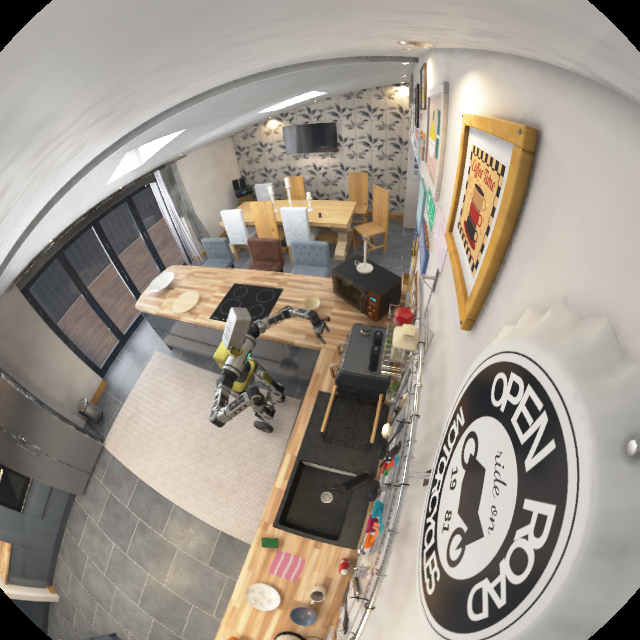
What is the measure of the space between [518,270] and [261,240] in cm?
301.9

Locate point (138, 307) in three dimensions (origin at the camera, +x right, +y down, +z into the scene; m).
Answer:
(-2.209, -0.152, 2.507)

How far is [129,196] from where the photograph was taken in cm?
288.4

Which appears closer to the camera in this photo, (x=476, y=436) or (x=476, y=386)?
(x=476, y=436)

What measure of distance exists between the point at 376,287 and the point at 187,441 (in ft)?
8.28

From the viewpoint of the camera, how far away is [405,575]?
0.995 ft

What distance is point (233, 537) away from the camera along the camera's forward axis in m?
1.62

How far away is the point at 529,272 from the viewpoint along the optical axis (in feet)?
0.73

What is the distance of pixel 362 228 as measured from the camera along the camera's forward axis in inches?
157.66

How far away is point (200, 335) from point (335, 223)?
253.5 centimetres

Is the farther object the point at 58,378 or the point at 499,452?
the point at 58,378

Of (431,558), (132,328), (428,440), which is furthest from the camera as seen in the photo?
(132,328)

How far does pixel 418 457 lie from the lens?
0.59 m

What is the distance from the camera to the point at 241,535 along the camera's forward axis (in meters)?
1.64

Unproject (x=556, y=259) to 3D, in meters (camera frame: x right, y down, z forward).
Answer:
(0.234, -0.060, 0.165)

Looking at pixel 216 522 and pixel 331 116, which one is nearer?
pixel 216 522

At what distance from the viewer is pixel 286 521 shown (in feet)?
4.04

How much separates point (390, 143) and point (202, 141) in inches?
136.47

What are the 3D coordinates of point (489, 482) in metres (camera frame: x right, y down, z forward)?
(0.161, 0.155, 0.165)

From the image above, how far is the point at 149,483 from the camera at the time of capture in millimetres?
1927

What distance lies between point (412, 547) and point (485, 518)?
370mm

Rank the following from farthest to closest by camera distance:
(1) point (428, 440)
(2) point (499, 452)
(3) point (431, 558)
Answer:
(1) point (428, 440) > (3) point (431, 558) > (2) point (499, 452)

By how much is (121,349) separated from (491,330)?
4681 mm
